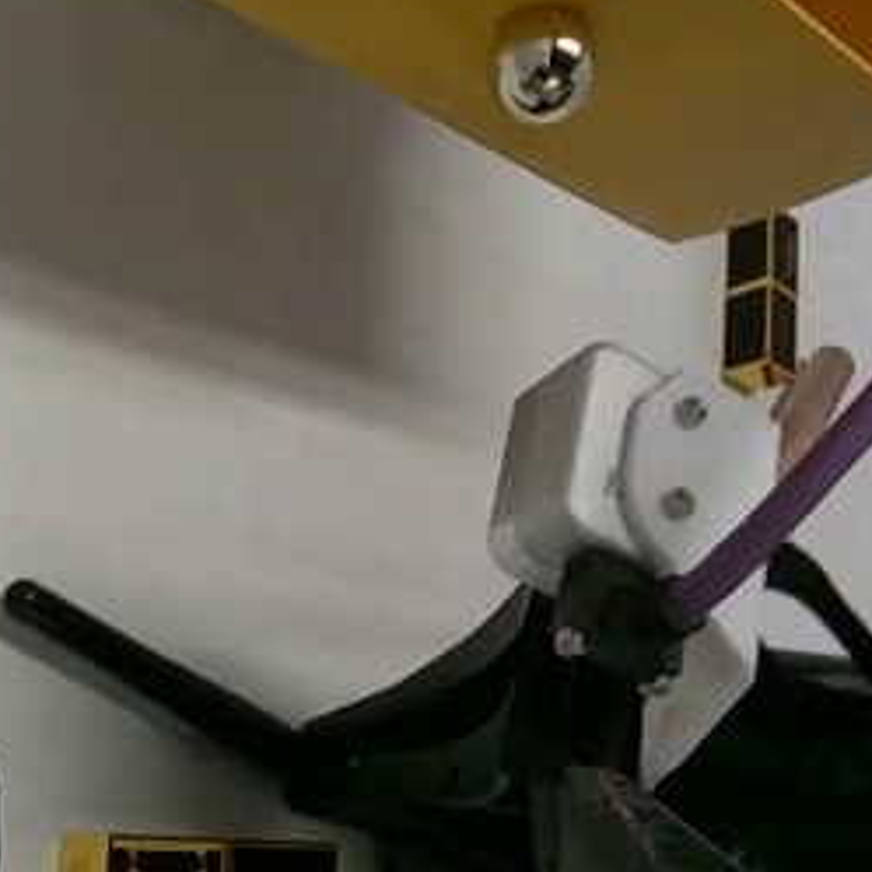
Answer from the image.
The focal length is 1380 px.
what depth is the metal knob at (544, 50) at 27.2 centimetres
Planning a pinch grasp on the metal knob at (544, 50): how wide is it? 1.9 centimetres
